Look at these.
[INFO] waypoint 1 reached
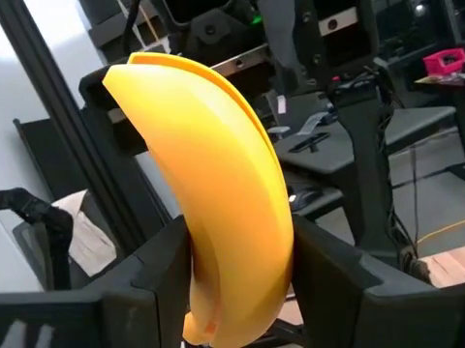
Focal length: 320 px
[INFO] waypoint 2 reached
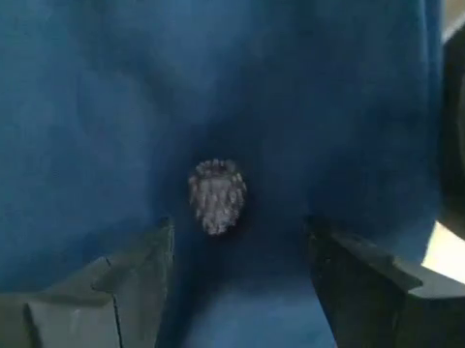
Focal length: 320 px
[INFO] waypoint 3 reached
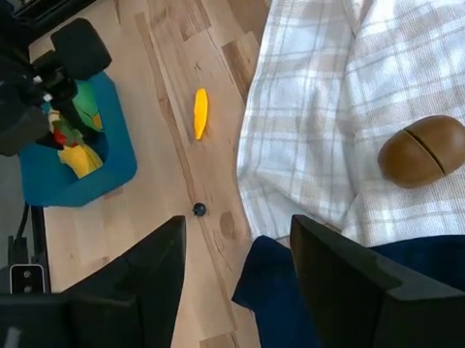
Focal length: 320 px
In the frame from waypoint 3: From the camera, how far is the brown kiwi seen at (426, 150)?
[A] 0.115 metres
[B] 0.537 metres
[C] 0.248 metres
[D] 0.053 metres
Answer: [C] 0.248 metres
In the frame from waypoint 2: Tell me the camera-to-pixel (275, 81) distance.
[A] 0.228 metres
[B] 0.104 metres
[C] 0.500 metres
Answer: [B] 0.104 metres
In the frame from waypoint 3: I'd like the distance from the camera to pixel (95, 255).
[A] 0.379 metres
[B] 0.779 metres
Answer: [A] 0.379 metres
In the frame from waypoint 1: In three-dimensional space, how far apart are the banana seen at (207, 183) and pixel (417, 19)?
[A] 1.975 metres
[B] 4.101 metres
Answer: [B] 4.101 metres
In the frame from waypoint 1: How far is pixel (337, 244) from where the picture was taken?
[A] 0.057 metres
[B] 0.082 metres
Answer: [B] 0.082 metres
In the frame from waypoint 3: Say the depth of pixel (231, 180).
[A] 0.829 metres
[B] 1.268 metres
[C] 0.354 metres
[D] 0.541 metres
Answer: [C] 0.354 metres
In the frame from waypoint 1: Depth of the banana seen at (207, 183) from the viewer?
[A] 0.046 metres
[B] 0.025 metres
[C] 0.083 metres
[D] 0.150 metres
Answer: [C] 0.083 metres
